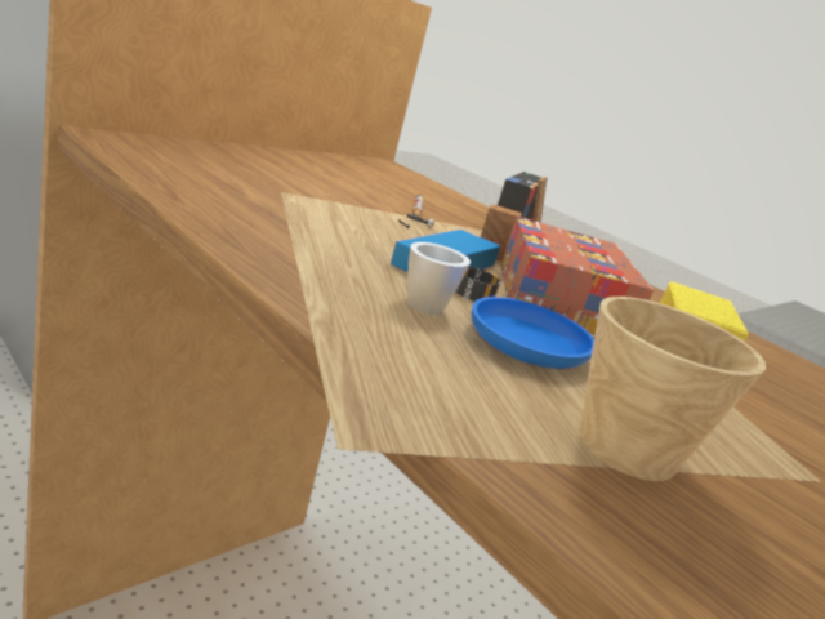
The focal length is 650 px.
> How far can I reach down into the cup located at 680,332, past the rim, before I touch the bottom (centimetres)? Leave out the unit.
8
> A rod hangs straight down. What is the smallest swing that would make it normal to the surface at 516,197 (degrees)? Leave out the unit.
90
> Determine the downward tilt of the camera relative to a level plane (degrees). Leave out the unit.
22
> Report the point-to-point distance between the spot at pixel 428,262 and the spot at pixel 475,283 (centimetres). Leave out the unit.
9
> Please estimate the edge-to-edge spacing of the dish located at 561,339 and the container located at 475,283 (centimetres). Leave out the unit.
3
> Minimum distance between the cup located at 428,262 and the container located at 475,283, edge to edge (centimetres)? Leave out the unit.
4
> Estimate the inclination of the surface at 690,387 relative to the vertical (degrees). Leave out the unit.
11
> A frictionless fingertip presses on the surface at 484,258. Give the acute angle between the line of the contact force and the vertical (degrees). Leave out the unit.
89
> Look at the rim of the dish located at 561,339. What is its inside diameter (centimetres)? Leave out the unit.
10
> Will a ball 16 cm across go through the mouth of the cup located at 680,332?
no
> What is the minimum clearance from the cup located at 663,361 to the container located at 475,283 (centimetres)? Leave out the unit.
18
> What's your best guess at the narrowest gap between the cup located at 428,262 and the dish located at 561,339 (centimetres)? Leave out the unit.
2
